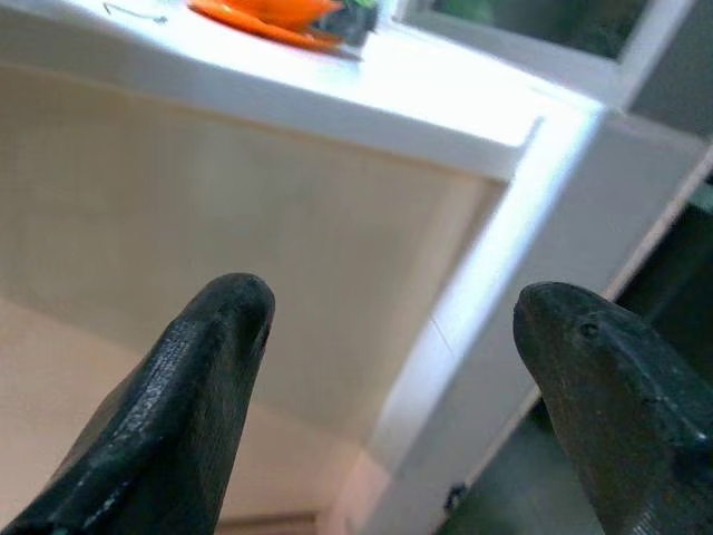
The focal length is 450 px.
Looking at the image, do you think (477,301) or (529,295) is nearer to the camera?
(529,295)

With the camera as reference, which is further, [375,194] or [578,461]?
[375,194]

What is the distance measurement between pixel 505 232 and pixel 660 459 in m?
0.368

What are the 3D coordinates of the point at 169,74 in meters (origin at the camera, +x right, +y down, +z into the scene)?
(-0.132, -0.133, 0.316)

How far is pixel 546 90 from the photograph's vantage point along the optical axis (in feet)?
1.186

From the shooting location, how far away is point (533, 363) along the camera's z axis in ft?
0.311

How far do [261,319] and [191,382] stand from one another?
3.1 cm

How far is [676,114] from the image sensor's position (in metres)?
0.350

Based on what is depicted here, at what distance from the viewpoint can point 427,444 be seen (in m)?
0.530

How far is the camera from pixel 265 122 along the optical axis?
13.76 inches

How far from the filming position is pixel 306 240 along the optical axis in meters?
0.424

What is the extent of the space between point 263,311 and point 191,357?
0.029 m

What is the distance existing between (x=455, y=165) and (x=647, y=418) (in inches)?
14.34

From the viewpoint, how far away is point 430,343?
1.621ft

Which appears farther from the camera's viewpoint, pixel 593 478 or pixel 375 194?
pixel 375 194

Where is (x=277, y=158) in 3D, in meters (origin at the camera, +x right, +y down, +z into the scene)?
(-0.066, -0.086, 0.374)

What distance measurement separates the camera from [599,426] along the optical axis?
72mm

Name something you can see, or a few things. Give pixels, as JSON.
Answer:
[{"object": "orange dish", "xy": [267, 17]}]
